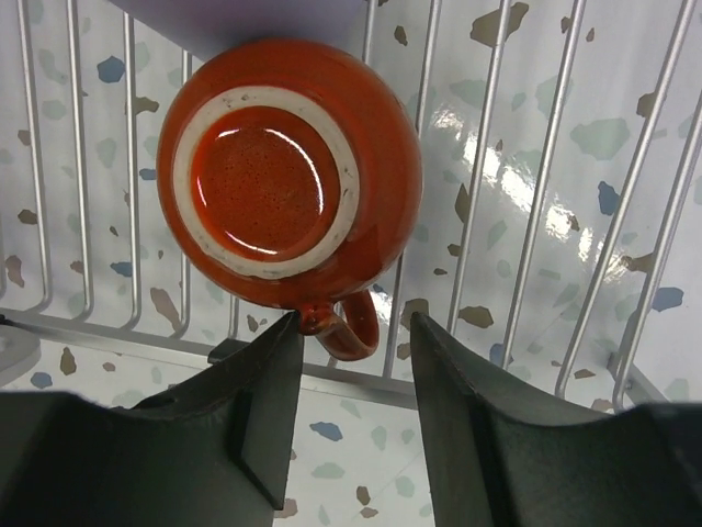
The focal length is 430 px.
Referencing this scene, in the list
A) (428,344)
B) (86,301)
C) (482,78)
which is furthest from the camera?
(86,301)

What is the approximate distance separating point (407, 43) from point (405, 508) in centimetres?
25.3

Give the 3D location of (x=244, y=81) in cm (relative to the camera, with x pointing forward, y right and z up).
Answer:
(10.9, -2.9, 4.8)

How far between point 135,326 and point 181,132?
6.95 inches

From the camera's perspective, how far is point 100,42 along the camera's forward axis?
0.695ft

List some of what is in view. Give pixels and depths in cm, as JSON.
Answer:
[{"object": "dish rack", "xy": [479, 165], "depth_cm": 20.2}, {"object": "orange-red cup", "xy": [287, 177], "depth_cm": 11.0}]

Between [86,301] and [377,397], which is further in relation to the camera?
[86,301]

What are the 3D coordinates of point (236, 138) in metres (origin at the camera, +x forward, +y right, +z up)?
(0.109, -0.031, 0.033)

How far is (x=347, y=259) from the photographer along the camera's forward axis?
0.119m

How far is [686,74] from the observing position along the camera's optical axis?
0.180 m

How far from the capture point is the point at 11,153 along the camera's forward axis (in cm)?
23.4

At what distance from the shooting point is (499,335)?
0.221 metres

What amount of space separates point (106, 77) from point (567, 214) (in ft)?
0.778

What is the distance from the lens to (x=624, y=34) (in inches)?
7.07

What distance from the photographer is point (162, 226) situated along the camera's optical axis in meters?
0.233

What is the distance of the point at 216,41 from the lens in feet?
0.416

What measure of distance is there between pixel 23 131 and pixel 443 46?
0.224m
